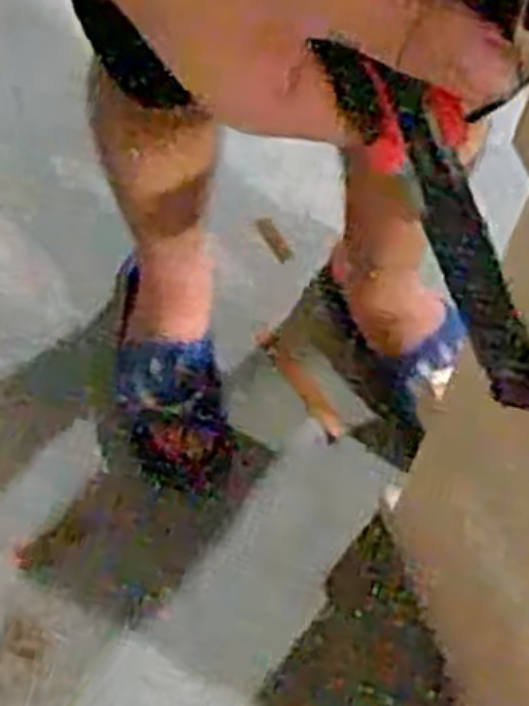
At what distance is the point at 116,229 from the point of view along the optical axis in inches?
55.48

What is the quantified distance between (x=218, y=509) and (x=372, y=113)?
92.8 cm

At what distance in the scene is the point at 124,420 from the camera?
122.0 centimetres

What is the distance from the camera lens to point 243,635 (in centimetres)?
119.5

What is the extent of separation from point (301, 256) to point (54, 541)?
1.308 ft

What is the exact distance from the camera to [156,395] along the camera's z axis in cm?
122.5

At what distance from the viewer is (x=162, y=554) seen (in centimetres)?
121.1

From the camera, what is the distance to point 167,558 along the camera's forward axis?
1209mm

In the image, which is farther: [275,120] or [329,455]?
[329,455]

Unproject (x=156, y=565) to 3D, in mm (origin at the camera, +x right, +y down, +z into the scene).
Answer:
(-112, 216, 1205)

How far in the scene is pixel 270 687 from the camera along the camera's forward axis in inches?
45.87

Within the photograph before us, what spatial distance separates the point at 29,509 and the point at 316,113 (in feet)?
3.025

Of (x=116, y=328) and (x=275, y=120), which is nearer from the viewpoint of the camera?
(x=275, y=120)

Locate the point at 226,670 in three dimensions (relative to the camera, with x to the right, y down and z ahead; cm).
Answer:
(-3.9, 31.3, 118.4)

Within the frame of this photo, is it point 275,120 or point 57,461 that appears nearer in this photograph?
point 275,120

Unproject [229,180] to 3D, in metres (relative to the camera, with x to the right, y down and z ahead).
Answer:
(-0.038, -0.189, 1.253)

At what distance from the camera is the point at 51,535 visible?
118.8 centimetres

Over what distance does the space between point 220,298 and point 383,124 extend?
3.029ft

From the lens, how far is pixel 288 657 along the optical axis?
117.6 centimetres
